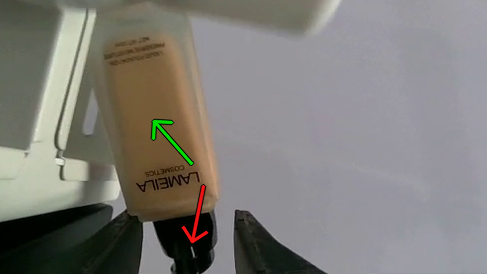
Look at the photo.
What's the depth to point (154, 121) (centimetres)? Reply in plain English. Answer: I'd say 11.5 centimeters.
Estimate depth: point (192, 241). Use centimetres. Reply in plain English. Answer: Maybe 13.8 centimeters.
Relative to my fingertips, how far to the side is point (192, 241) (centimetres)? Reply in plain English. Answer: Best guess: 0.2 centimeters right.
